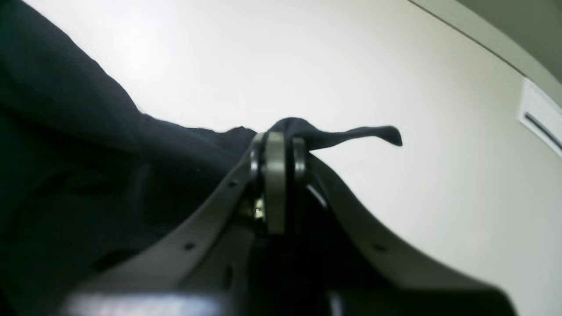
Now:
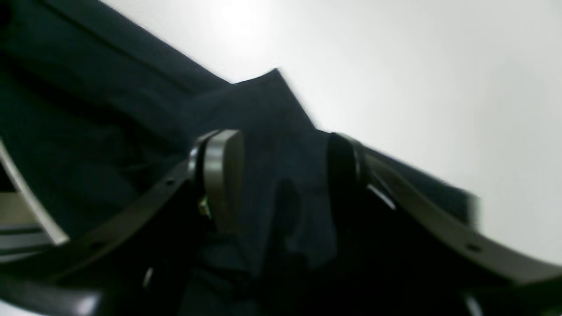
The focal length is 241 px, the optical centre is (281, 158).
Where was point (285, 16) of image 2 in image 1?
[161, 105]
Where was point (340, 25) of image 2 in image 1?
[215, 113]
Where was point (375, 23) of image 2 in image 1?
[245, 111]
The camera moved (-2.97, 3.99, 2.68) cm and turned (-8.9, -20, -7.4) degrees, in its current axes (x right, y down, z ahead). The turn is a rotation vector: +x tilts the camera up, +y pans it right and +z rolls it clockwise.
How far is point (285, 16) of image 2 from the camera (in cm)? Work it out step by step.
In image 1: (161, 105)
Lens distortion: small
Without the rotation = (161, 105) rotated by (8.9, 20, 7.4) degrees = (260, 62)
Parallax in y = 62 - 16 = 46 px
Pixels from centre = 62 - 158 = -96 px
Depth = (focal length · move down - pixels from centre · move ahead) / parallax = (241 · 3.99 - (-96) · 2.68) / 46 = (961.59 - (-257.28)) / 46 = 1218.87 / 46 = 26.5 cm
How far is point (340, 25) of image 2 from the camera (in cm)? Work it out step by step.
In image 1: (215, 113)
Lens distortion: small
Without the rotation = (215, 113) rotated by (8.9, 20, 7.4) degrees = (309, 72)
Parallax in y = 72 - 25 = 47 px
Pixels from centre = 72 - 158 = -86 px
Depth = (focal length · move down - pixels from centre · move ahead) / parallax = (241 · 3.99 - (-86) · 2.68) / 47 = (961.59 - (-230.48)) / 47 = 1192.07 / 47 = 25.4 cm
